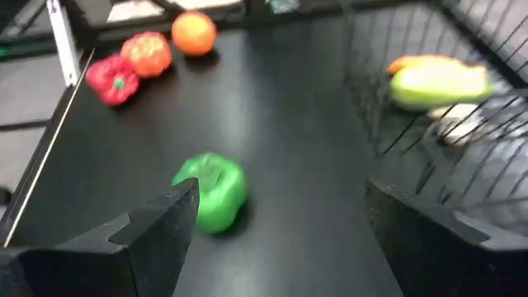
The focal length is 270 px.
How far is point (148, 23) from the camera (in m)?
0.578
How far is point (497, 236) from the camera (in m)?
0.061
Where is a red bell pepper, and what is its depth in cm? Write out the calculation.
Location: (112, 78)
Endpoints: (97, 91), (131, 65)
Size in the image = sqrt((131 - 97)**2 + (91 - 65)**2) = 43 px
True size ~ 6.9 cm
Depth = focal length * true size / size in the image = 270 * 6.9 / 43 = 43.3 cm
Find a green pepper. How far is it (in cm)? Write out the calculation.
Location: (217, 172)
Endpoints: (195, 158), (233, 219)
Size in the image = sqrt((233 - 195)**2 + (219 - 158)**2) = 72 px
True size ~ 7.6 cm
Depth = focal length * true size / size in the image = 270 * 7.6 / 72 = 28.5 cm
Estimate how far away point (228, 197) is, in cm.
25.8
